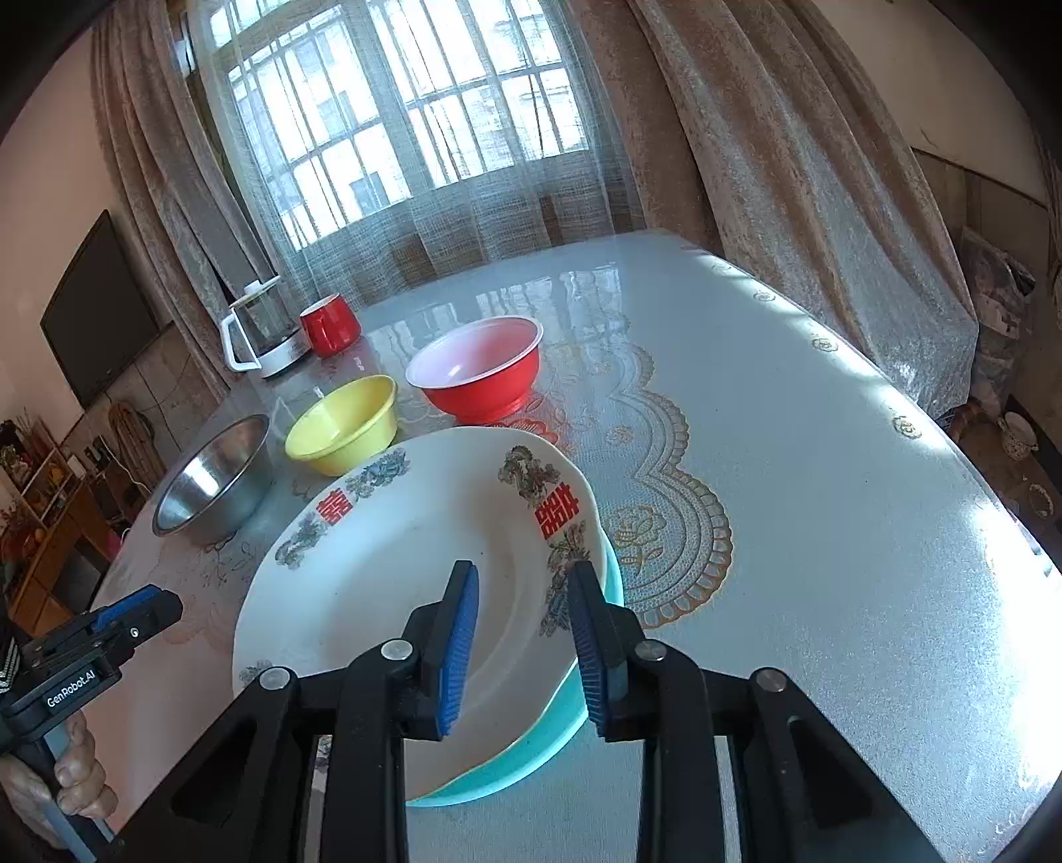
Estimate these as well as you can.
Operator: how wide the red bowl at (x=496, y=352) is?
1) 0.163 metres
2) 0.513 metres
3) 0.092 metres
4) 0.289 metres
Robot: 3
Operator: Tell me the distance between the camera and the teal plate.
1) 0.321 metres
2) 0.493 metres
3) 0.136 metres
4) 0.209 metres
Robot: 3
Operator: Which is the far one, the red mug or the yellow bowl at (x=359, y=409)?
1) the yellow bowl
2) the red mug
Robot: 2
